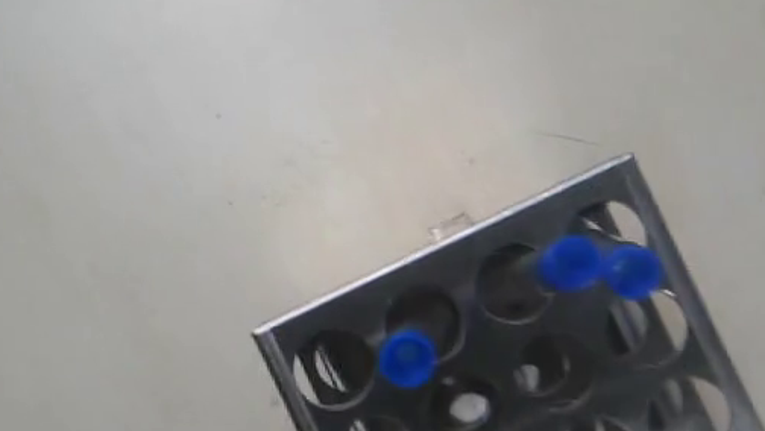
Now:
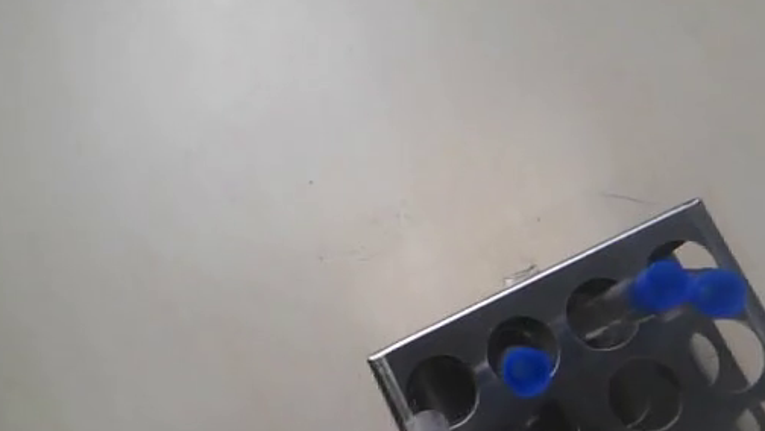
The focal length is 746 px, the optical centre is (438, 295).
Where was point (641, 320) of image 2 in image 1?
[556, 291]
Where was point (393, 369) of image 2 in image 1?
[280, 344]
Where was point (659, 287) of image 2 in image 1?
[567, 265]
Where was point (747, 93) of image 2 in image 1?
[702, 21]
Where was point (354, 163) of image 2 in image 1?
[267, 95]
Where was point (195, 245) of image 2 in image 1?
[90, 185]
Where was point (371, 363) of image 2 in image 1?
[256, 337]
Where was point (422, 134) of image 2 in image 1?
[343, 63]
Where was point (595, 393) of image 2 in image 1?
[504, 370]
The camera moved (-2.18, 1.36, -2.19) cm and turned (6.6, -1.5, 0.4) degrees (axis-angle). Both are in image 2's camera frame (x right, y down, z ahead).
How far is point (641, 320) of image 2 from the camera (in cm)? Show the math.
In image 1: (556, 291)
Lens distortion: small
With the camera's turn undone = (556, 291) rotated by (-6.6, 1.5, -0.4) degrees = (577, 377)
Disparity in x = 577 - 641 = -64 px
Pixels from centre = 577 - 438 = 139 px
Depth = (focal length * move right - pixels from centre * move ahead) / disparity = (746 * (-2.18) - 139 * (-2.19)) / (-64) = (-1626.28 - (-304.41)) / (-64) = -1321.87 / (-64) = 20.7 cm
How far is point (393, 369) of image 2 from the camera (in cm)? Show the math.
In image 1: (280, 344)
Lens distortion: small
With the camera's turn undone = (280, 344) rotated by (-6.6, 1.5, -0.4) degrees = (299, 432)
Disparity in x = 299 - 393 = -94 px
Pixels from centre = 299 - 438 = -139 px
Depth = (focal length * move right - pixels from centre * move ahead) / disparity = (746 * (-2.18) - (-139) * (-2.19)) / (-94) = (-1626.28 - 304.41) / (-94) = -1930.69 / (-94) = 20.5 cm
